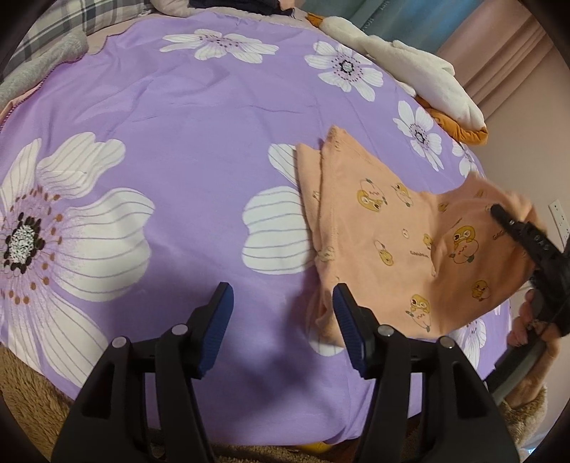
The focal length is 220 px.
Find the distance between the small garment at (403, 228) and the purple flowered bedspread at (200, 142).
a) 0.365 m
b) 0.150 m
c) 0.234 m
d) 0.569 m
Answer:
c
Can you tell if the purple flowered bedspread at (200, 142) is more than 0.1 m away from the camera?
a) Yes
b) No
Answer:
a
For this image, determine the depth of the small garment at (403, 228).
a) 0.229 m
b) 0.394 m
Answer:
a
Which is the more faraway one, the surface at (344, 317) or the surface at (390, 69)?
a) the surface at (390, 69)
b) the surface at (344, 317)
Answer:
a
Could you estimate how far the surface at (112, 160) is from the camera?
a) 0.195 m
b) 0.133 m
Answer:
b
